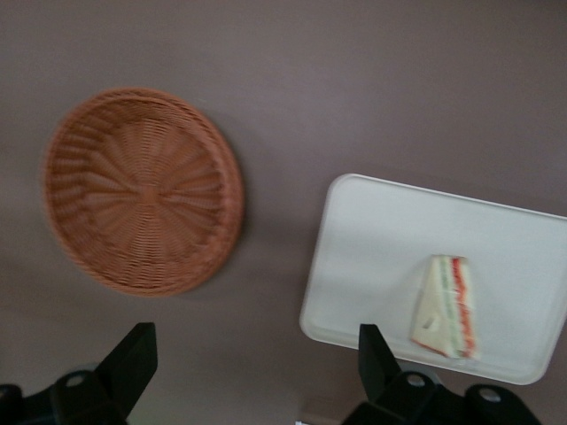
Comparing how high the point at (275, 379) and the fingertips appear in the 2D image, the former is lower.
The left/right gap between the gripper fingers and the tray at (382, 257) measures 15.9 cm to the right.
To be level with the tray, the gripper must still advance 34.6 cm.
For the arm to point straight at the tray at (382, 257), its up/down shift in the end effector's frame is 6.6 cm down.
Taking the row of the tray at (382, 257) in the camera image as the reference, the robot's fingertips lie below it.
